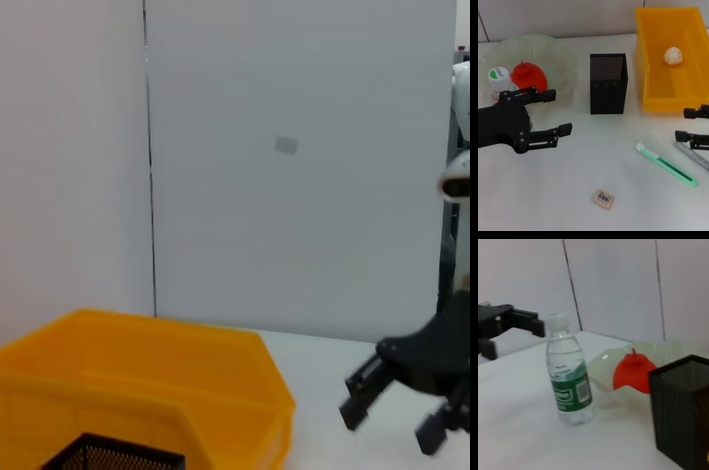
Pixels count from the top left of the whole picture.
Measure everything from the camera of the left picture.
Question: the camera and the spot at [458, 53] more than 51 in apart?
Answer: yes

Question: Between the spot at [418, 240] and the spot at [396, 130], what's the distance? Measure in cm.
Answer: The 3D distance between the spot at [418, 240] and the spot at [396, 130] comes to 14.4 cm.

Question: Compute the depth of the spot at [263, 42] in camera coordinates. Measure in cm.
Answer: The distance between the lens and the spot at [263, 42] is 77.7 cm.

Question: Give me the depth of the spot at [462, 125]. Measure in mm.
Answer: The camera is separated from the spot at [462, 125] by 2221 mm.

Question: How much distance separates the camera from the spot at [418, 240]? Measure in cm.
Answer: From the viewpoint of this photo, the spot at [418, 240] is 77.4 cm away.

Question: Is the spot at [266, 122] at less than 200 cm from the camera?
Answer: yes

